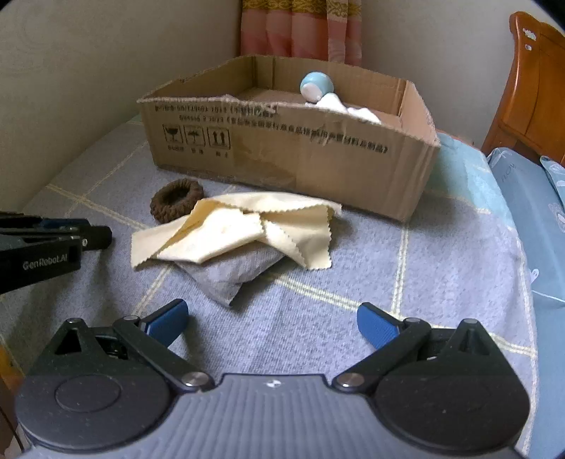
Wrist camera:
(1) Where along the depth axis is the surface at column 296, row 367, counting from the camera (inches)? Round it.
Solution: 5
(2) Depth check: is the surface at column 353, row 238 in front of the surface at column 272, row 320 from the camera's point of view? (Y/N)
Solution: N.
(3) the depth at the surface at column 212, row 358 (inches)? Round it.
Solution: 5
